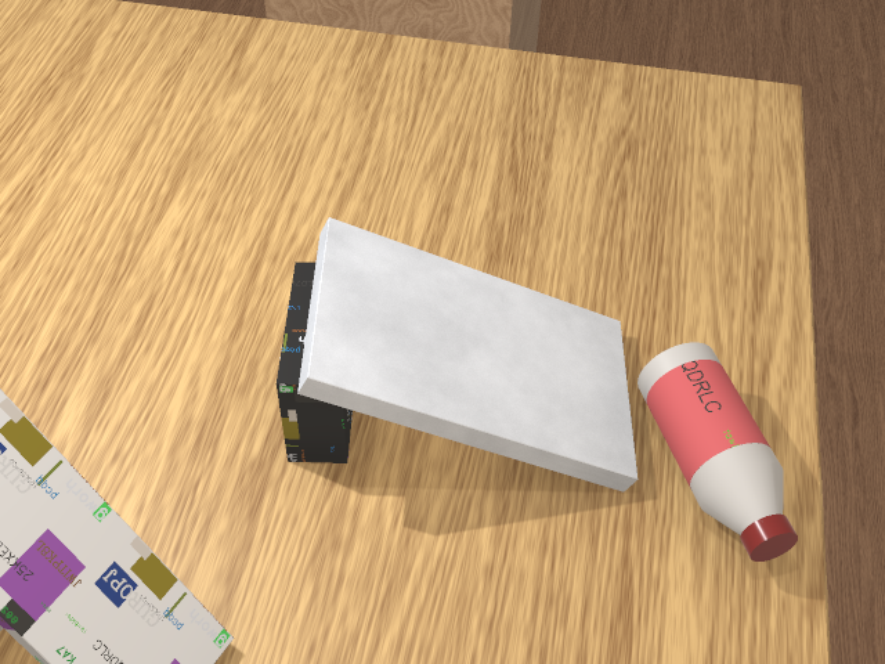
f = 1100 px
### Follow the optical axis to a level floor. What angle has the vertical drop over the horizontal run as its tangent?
49 degrees

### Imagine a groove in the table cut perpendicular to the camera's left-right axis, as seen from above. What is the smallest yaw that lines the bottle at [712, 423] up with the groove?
18 degrees

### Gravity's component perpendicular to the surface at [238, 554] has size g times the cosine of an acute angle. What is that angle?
0 degrees

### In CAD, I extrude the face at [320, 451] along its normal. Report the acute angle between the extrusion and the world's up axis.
90 degrees

